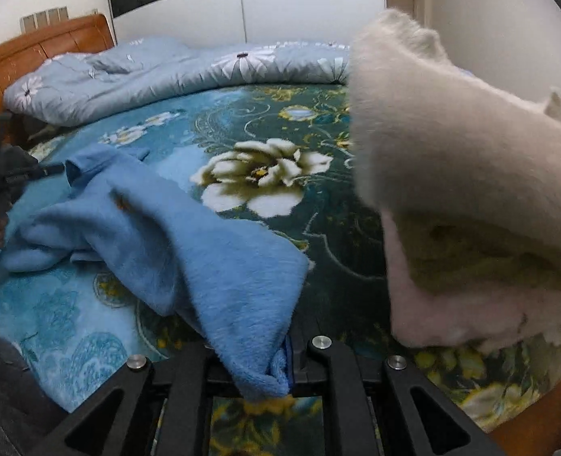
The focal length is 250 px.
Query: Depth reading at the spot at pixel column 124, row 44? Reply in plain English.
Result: The camera is 912mm from the spot at pixel column 124, row 44.
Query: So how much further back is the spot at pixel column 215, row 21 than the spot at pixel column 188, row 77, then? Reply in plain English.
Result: 728mm.
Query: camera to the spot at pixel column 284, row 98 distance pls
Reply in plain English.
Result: That's 499mm.
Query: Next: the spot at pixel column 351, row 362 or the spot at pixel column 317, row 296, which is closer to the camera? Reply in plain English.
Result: Going with the spot at pixel column 351, row 362.
